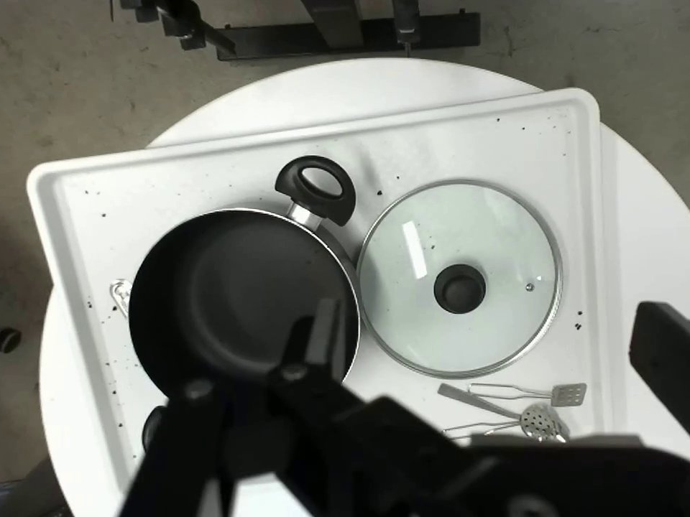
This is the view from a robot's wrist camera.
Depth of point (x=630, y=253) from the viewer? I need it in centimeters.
59.2

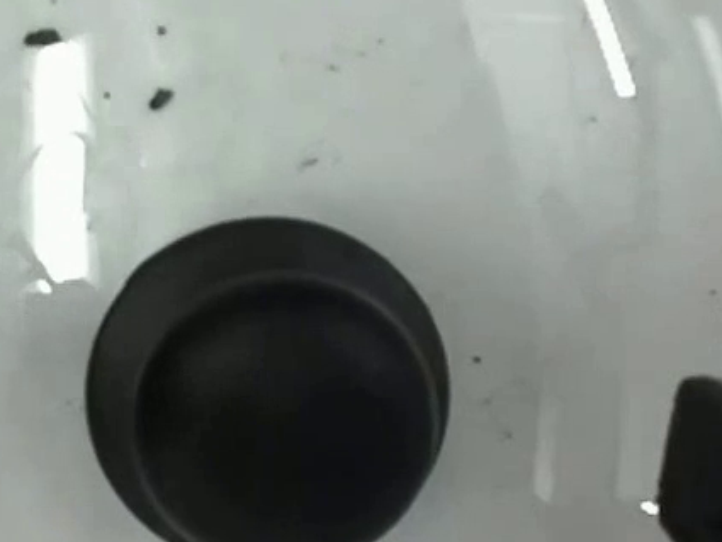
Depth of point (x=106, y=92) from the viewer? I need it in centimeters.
23.2

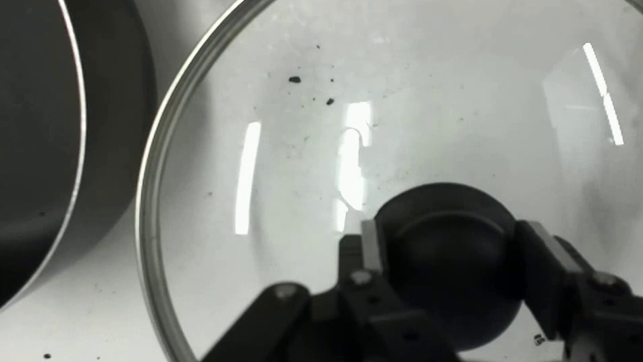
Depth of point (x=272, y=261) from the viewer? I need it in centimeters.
32.6

